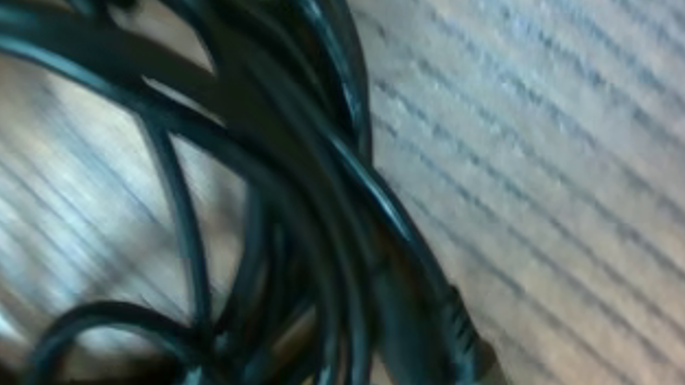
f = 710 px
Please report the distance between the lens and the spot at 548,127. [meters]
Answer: 0.138 m
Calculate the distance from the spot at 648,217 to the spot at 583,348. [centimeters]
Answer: 2.8 cm
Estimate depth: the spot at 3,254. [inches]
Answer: 5.3 in
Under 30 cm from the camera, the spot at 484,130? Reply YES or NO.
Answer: YES
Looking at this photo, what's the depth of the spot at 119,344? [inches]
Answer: 5.5 in
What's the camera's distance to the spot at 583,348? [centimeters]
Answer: 14.7 cm
